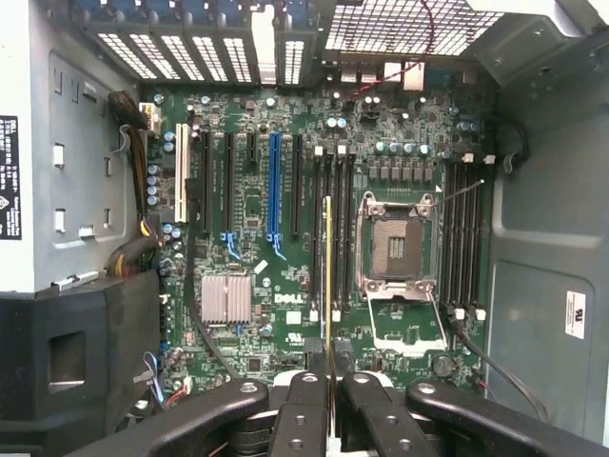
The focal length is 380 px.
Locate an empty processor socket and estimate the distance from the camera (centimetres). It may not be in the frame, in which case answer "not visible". [395, 239], 35 cm
